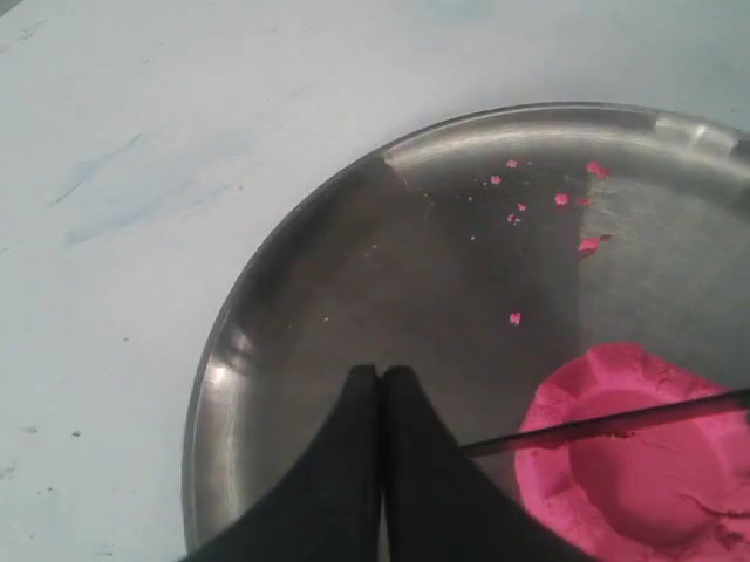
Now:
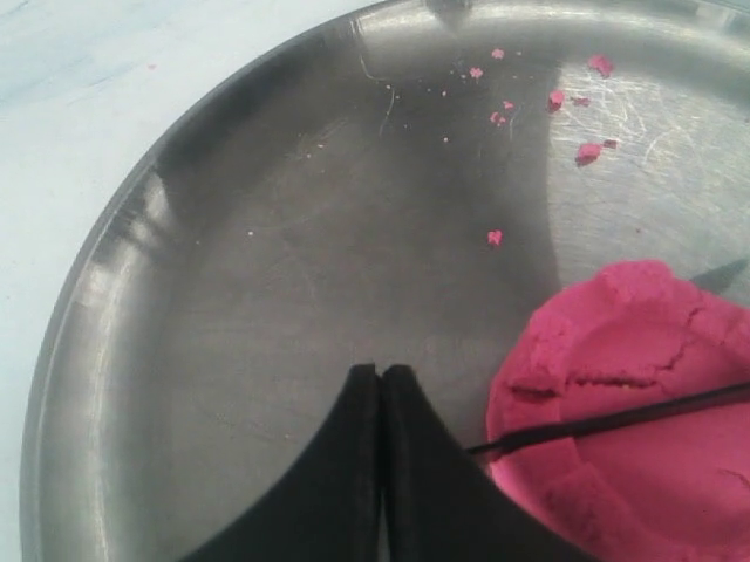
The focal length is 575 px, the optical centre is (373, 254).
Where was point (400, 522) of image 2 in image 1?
on the gripper
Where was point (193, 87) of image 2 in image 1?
[273, 203]
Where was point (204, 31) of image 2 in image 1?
[278, 155]
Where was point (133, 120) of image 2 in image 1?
[229, 231]
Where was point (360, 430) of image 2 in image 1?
on the gripper
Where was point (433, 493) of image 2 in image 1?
on the gripper
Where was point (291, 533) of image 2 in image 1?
on the gripper
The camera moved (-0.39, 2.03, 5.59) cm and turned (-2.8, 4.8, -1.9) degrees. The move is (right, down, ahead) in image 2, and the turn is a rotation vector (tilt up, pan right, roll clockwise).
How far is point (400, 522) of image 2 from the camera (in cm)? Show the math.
Same point in image 1: it moves with the camera, so can't triangulate
Depth ≈ 6.7 cm
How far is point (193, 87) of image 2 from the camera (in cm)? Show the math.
Same point in image 1: (273, 203)
Lens distortion: small
Corrected for the turn = (273, 203) rotated by (2.8, -4.8, 1.9) degrees = (224, 169)
Shift in y = 169 - 87 = 82 px
Pixels from centre = 169 - 254 = -85 px
Depth = (focal length × move down - pixels from centre × move ahead) / shift = (575 × 2.03 - (-85) × 5.59) / 82 = (1167.25 - (-475.15)) / 82 = 1642.4 / 82 = 20.0 cm
